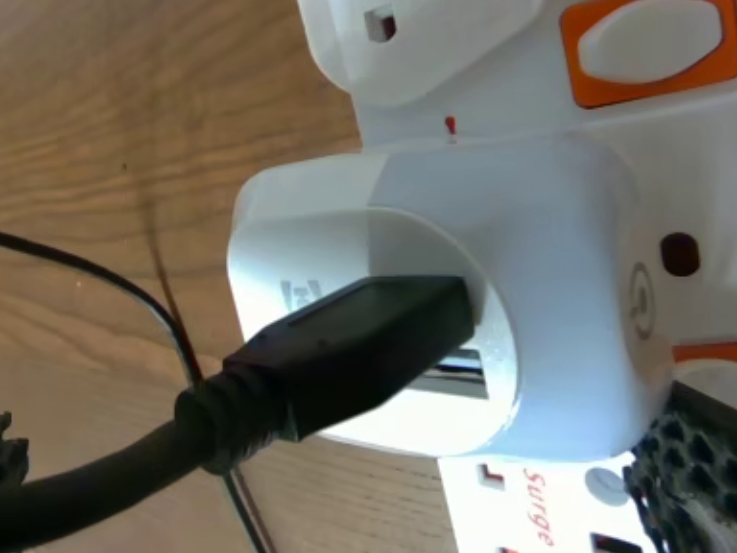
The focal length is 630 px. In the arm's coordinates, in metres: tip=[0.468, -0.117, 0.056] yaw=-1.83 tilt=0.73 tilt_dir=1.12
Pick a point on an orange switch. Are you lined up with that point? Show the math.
Orange switch: pixel (655, 33)
Going straight down, the gripper lands at: (333, 421)
Gap right in the image ≈ 0.030 m
Gap up in the image ≈ 0.061 m
Image right, in the arm's axes = (cos(yaw), sin(yaw)) = (cos(-1.83), sin(-1.83)) = (-0.256, -0.967)
Image up, in the arm's axes = (-sin(yaw), cos(yaw)) = (0.967, -0.256)
Move = gap right × image right + gap up × image up = 0.030 × (-0.256, -0.967) + 0.061 × (0.967, -0.256) = (0.051, -0.045) m
Target = tip + move = (0.468, -0.117) + (0.051, -0.045) = (0.519, -0.162) m
Length of the move = √(0.051² + (-0.045)²) = 0.068 m
Lined up (within 0.02 m)? 0.068 ≥ 0.02, so no
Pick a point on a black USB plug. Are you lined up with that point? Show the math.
Black USB plug: pixel (331, 360)
Going straight down, the gripper lands at: (333, 421)
Gap right in the image ≈ 0.020 m
Gap up in the image ≈ 0.030 m
Image right, in the arm's axes = (cos(yaw), sin(yaw)) = (cos(-1.83), sin(-1.83)) = (-0.256, -0.967)
Image up, in the arm's axes = (-sin(yaw), cos(yaw)) = (0.967, -0.256)
Move = gap right × image right + gap up × image up = 0.020 × (-0.256, -0.967) + 0.030 × (0.967, -0.256) = (0.024, -0.027) m
Target = tip + move = (0.468, -0.117) + (0.024, -0.027) = (0.492, -0.144) m
Length of the move = √(0.024² + (-0.027)²) = 0.036 m
Lined up (within 0.02 m)? 0.036 ≥ 0.02, so no
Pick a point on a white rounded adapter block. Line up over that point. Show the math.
White rounded adapter block: pixel (505, 214)
Going straight down, the gripper lands at: (333, 421)
Gap right in the image ≈ 0.024 m
Gap up in the image ≈ 0.039 m
Image right, in the arm's axes = (cos(yaw), sin(yaw)) = (cos(-1.83), sin(-1.83)) = (-0.256, -0.967)
Image up, in the arm's axes = (-sin(yaw), cos(yaw)) = (0.967, -0.256)
Move = gap right × image right + gap up × image up = 0.024 × (-0.256, -0.967) + 0.039 × (0.967, -0.256) = (0.032, -0.033) m
Target = tip + move = (0.468, -0.117) + (0.032, -0.033) = (0.500, -0.150) m
Length of the move = √(0.032² + (-0.033)²) = 0.046 m
Lined up already (within 0.02 m)? 0.046 ≥ 0.02, so no
